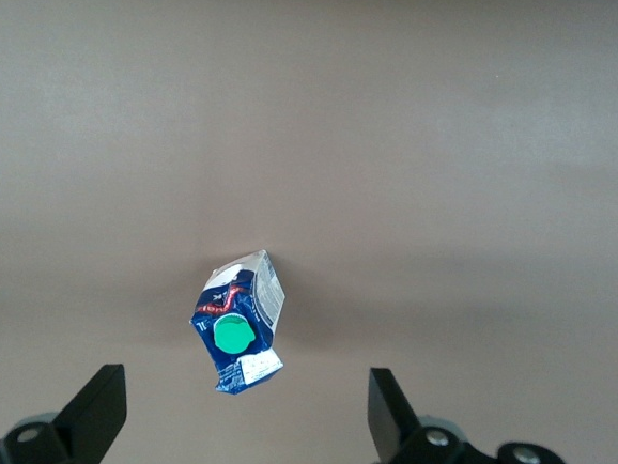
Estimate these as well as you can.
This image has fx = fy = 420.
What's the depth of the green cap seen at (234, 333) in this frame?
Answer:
35cm
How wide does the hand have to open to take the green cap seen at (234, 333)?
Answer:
3cm
